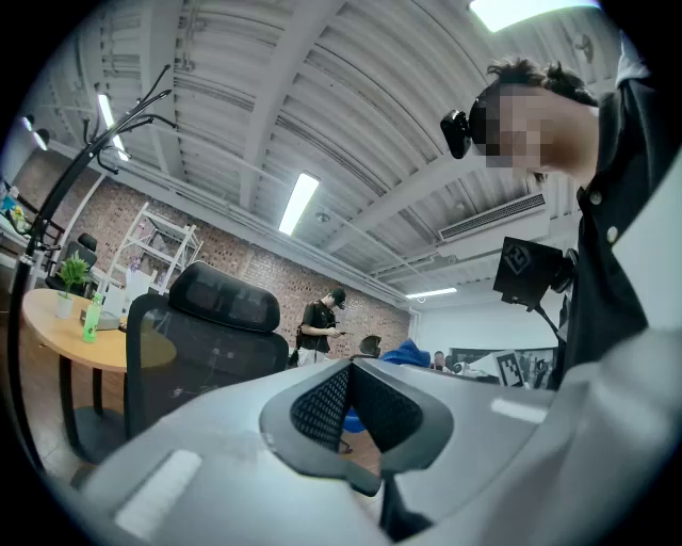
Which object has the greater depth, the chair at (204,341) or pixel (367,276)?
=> Pixel (367,276), I'd say.
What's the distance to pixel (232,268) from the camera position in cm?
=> Maybe 242 cm.
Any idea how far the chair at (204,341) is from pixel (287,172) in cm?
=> Estimated: 224 cm.
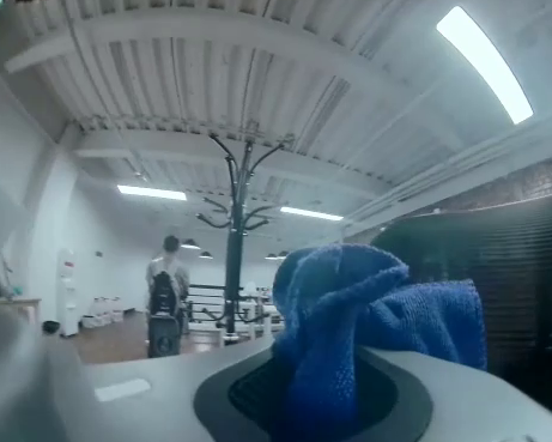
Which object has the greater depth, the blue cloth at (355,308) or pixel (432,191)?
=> Pixel (432,191), I'd say.
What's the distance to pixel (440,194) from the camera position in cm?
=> Maybe 196 cm.
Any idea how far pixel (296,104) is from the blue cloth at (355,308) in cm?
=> Estimated: 223 cm.
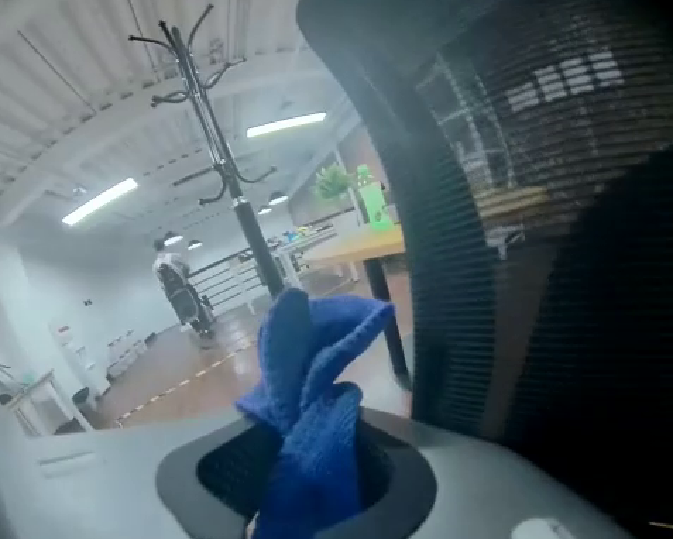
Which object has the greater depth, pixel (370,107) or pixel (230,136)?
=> Pixel (230,136), I'd say.
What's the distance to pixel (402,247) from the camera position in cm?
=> Maybe 48 cm.
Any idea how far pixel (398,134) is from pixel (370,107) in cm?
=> Estimated: 3 cm.
